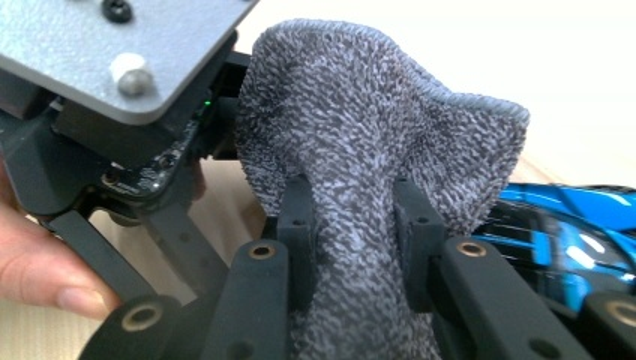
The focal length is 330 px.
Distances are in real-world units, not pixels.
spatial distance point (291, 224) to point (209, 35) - 0.04 m
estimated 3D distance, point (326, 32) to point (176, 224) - 0.07 m
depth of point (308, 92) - 0.09 m
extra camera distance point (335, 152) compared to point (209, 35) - 0.02 m
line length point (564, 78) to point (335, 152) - 0.18 m
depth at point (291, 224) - 0.07 m
